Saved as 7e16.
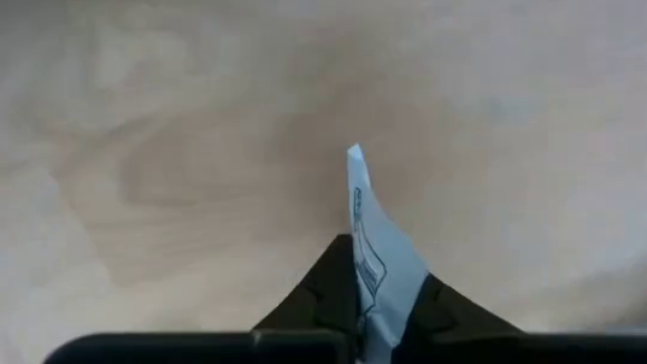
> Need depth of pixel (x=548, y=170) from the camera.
The scene depth at pixel (x=548, y=170) is 10.9 centimeters.
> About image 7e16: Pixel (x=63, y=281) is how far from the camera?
The camera is separated from pixel (x=63, y=281) by 12.2 centimeters.
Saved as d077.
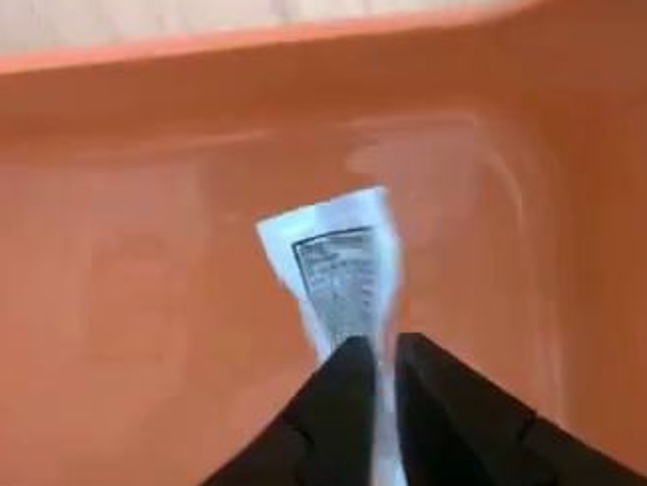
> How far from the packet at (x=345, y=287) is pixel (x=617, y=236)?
The vector from pixel (x=617, y=236) to the packet at (x=345, y=287) has a length of 6.3 centimeters.
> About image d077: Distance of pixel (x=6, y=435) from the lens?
The camera is separated from pixel (x=6, y=435) by 15.7 centimeters.
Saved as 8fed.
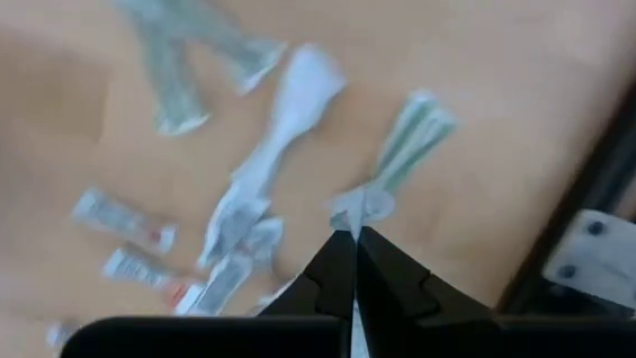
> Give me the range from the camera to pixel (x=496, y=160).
In this image, the depth of pixel (x=496, y=160) is roughly 22.4 centimeters.
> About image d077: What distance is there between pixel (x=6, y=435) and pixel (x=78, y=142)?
The actual distance between pixel (x=6, y=435) and pixel (x=78, y=142) is close to 7.4 centimeters.
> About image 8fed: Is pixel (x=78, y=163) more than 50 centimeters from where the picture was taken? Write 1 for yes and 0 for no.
0
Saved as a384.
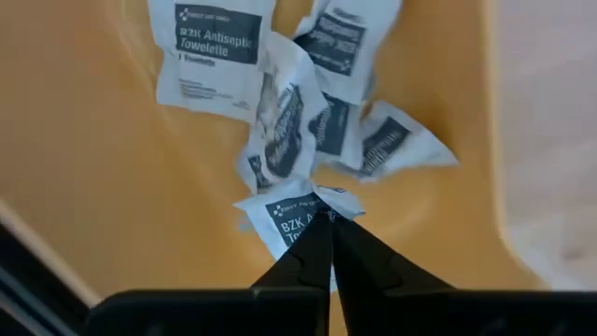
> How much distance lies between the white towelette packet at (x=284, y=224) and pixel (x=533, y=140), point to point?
The 3D distance between the white towelette packet at (x=284, y=224) and pixel (x=533, y=140) comes to 14.8 centimeters.
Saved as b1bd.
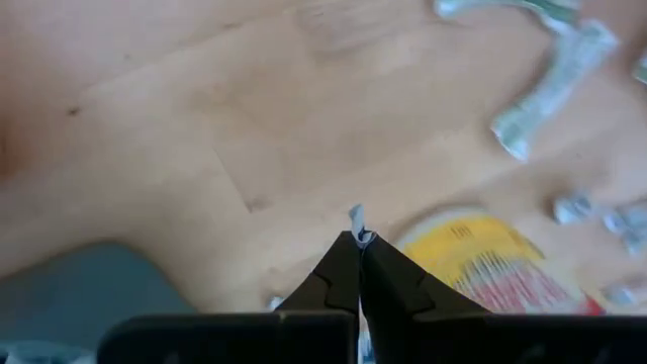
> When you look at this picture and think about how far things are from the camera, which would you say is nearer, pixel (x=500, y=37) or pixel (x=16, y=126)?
In the comparison between pixel (x=500, y=37) and pixel (x=16, y=126), the closer to the camera is pixel (x=16, y=126).
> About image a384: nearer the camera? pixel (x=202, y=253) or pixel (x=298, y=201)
Comparing how far pixel (x=202, y=253) and pixel (x=298, y=201) are from the camera, the nearer is pixel (x=298, y=201).
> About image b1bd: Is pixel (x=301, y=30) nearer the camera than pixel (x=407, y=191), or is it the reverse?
Depth-wise, of pixel (x=301, y=30) and pixel (x=407, y=191), the nearer is pixel (x=301, y=30).
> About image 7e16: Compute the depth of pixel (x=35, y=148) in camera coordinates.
Pixel (x=35, y=148) appears at a camera distance of 10.9 centimeters.
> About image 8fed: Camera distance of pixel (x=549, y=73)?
The camera sees pixel (x=549, y=73) at a depth of 20.9 centimeters.
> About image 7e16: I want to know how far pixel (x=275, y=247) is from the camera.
In camera coordinates, pixel (x=275, y=247) has a depth of 11.7 centimeters.
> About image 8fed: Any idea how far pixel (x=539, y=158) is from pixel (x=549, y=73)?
As the crow flies, pixel (x=539, y=158) to pixel (x=549, y=73) is 5.0 centimeters.
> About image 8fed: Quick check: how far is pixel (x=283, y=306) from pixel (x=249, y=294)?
A string stretched from pixel (x=283, y=306) to pixel (x=249, y=294) would measure 20.4 centimeters.
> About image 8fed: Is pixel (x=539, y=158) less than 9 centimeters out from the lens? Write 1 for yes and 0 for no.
0
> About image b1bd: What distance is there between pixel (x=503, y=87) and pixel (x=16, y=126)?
Measured in 3D, the distance from pixel (x=503, y=87) to pixel (x=16, y=126) is 24.7 centimeters.
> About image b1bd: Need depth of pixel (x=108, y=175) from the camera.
By my estimate, pixel (x=108, y=175) is 16.4 centimeters from the camera.
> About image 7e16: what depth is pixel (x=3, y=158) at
The scene depth at pixel (x=3, y=158) is 11.0 centimeters.
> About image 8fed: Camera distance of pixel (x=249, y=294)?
The scene depth at pixel (x=249, y=294) is 25.2 centimeters.
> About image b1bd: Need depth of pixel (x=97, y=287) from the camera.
Relative to the camera, pixel (x=97, y=287) sits at a depth of 18.1 centimeters.
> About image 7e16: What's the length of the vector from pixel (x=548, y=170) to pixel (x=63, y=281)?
A straight line from pixel (x=548, y=170) to pixel (x=63, y=281) would be 15.0 centimeters long.
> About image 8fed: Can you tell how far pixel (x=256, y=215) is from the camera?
Along the camera's viewing axis, pixel (x=256, y=215) is 23.3 centimeters out.
